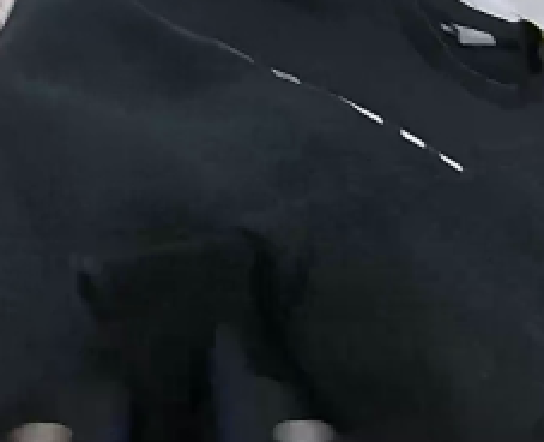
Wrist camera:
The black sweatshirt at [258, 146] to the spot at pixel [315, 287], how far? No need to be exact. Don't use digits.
Six centimetres.
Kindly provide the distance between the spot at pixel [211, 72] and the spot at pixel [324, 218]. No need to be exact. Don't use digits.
Seven centimetres.
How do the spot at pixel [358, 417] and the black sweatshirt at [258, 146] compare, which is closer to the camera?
The spot at pixel [358, 417].
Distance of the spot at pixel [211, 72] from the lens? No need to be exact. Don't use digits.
Twenty centimetres.
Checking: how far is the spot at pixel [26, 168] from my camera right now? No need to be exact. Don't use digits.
Thirteen centimetres.
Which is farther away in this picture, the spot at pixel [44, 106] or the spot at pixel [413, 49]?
The spot at pixel [413, 49].
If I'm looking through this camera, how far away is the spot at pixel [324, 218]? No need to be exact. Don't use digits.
Eighteen centimetres.
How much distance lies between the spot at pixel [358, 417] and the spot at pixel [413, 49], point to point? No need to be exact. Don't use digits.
Twenty-two centimetres.
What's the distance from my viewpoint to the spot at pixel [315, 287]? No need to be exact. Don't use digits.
Seventeen centimetres.
